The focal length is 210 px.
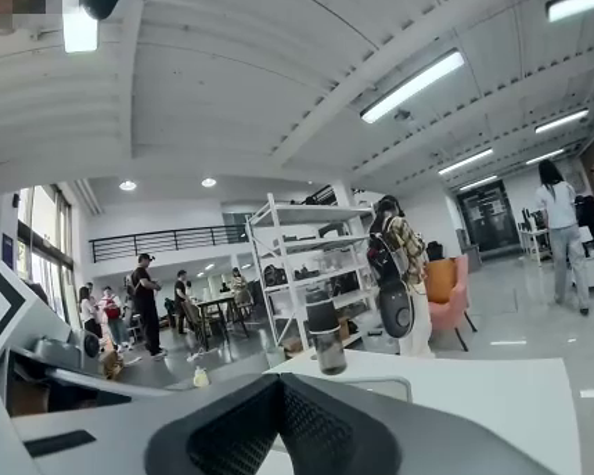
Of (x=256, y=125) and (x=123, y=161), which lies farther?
(x=256, y=125)

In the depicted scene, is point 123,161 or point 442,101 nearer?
point 123,161

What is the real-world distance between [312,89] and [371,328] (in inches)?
113.85

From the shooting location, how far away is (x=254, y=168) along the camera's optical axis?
2958 mm

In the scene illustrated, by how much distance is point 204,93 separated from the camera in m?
1.75

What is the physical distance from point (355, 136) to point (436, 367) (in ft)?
11.01

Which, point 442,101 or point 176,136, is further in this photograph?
point 442,101

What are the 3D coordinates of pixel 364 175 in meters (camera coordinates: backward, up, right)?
(-4.215, 1.294, 1.388)

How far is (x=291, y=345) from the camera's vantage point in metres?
2.22

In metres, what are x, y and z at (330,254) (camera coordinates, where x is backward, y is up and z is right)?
(-2.867, -0.224, 0.460)

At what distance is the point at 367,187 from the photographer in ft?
16.12

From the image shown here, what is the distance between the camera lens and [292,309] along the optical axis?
2182 mm

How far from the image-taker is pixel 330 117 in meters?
2.30

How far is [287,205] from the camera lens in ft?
7.82

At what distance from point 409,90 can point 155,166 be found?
2.79m

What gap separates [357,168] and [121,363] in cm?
555.0

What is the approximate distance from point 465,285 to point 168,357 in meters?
4.04

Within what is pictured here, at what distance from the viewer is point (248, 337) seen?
123.69 inches

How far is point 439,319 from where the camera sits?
5.707 feet

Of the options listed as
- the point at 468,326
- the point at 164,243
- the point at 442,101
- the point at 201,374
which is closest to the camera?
the point at 201,374

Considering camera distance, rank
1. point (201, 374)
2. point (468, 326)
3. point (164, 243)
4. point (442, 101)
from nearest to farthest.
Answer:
point (201, 374)
point (468, 326)
point (442, 101)
point (164, 243)

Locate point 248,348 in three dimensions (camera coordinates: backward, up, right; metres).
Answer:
(-2.574, -1.525, -0.665)

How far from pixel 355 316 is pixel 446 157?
415.0 cm
